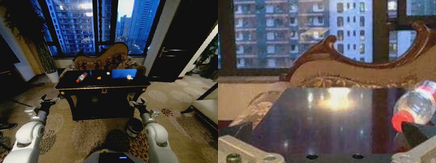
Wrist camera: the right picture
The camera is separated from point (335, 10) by 247 cm.
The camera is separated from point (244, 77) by 253 cm.
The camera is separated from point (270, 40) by 251 cm.
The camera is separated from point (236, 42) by 250 cm.
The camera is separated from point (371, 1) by 247 cm.
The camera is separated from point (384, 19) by 249 cm.
